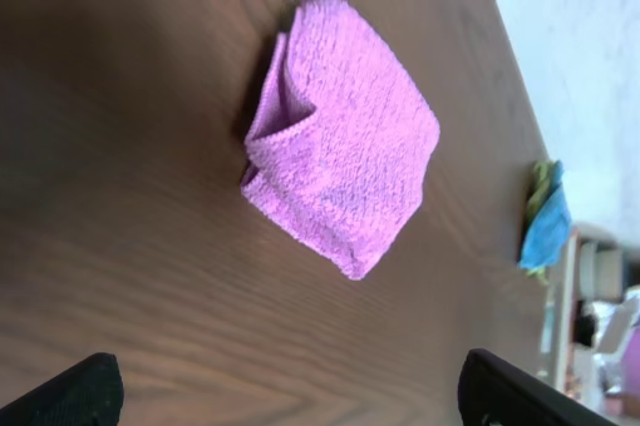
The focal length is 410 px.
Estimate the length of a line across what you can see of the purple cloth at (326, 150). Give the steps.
True size ≈ 12.5 cm
Edges: (274, 221), (395, 57)
Size in the image = √((395 - 274)² + (221 - 57)²) = 204 px
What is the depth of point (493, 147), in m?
0.562
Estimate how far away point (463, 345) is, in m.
0.497
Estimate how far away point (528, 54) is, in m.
0.629
